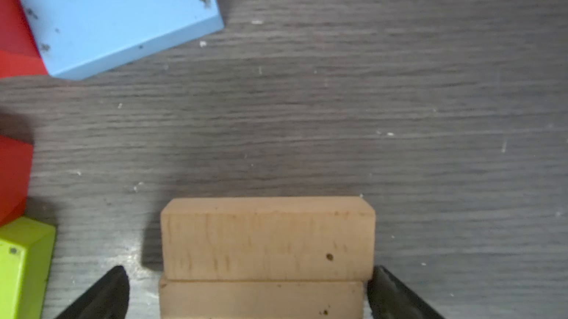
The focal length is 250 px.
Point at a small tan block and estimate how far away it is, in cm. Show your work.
Location: (226, 238)
Edge pixels: (162, 238), (374, 238)
Size in the image = 374 - 162 = 212 px
Real size ≈ 7.2 cm
Depth = focal length · real size / size in the image = 250 · 7.2 / 212 = 8.5 cm
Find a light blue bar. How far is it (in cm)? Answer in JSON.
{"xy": [126, 2], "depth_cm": 7.7}
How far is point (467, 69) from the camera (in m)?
0.088
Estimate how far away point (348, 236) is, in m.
0.084
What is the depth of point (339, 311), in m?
0.086
